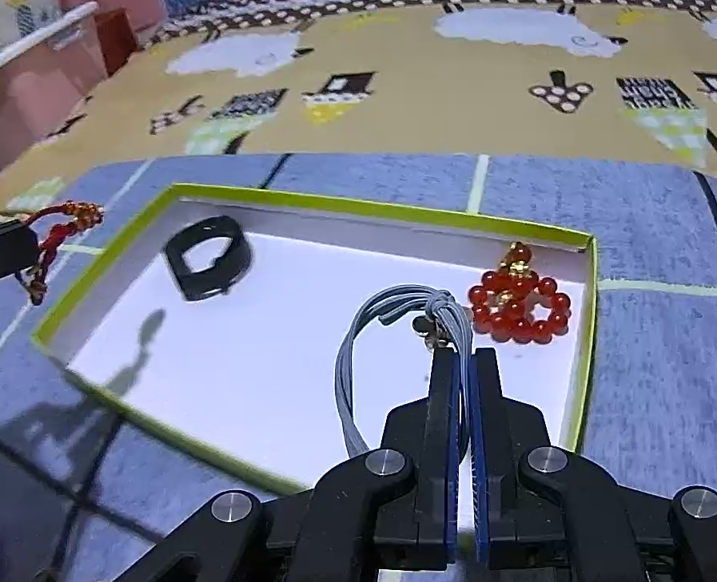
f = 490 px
Along the camera's viewing axis, the spot at (309, 61) is 755 mm out.
Depth-wise, of the spot at (420, 96) and the spot at (83, 477), the nearer is the spot at (83, 477).
The spot at (471, 31) has a depth from the camera of 754 mm.
The distance from the camera to the spot at (666, 59) is 580 mm.
The spot at (83, 477) and the spot at (309, 61) are 722 mm apart.
The spot at (669, 352) is at a depth of 193 mm.
The distance between the lens and the spot at (166, 500) is 198 mm.
